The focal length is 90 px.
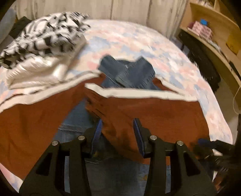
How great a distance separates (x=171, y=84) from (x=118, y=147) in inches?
11.02

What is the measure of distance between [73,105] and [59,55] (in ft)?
0.445

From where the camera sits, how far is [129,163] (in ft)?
0.458

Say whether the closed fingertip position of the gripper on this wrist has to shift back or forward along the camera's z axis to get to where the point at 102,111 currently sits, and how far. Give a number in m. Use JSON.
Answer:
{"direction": "forward", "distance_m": 0.052}

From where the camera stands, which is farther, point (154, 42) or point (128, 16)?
point (128, 16)

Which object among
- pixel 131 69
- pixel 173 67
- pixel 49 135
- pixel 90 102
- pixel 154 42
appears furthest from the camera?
pixel 154 42

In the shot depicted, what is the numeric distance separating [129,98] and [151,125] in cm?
7.9

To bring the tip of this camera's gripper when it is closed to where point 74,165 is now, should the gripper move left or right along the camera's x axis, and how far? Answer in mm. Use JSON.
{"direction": "left", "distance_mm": 29}

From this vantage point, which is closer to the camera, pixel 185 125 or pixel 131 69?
pixel 185 125

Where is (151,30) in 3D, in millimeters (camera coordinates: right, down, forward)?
(376, -743, 830)

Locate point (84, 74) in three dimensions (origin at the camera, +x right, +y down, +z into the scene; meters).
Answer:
(-0.097, -0.060, 0.247)

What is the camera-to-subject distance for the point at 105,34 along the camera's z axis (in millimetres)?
480

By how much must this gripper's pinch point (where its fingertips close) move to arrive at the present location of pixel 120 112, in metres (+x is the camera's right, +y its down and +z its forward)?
(0.003, -0.001, 0.058)

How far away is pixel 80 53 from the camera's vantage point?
31.4cm

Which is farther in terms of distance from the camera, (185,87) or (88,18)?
(88,18)

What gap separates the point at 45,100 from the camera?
168 millimetres

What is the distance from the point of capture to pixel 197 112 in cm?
23.6

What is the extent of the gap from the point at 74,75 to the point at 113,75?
11.2 centimetres

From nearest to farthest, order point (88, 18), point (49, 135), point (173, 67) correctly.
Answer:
point (49, 135) < point (173, 67) < point (88, 18)

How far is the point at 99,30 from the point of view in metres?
0.525

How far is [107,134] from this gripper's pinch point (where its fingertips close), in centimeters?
5.1

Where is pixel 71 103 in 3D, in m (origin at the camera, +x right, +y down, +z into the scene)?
(-0.101, 0.016, 0.181)

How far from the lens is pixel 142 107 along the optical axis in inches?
8.14

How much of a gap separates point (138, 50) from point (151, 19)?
41.74 inches

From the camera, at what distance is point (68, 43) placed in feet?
0.571

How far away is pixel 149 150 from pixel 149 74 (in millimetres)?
250

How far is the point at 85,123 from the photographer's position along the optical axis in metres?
0.166
